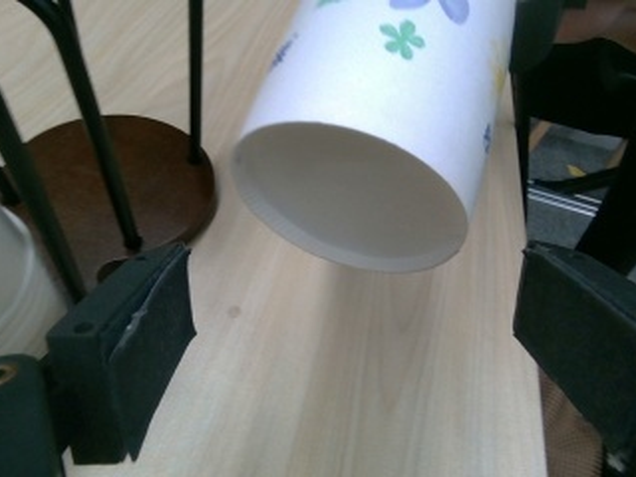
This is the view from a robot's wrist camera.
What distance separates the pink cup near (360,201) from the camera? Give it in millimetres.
I can't spot any pink cup.
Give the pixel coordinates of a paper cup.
(368,150)
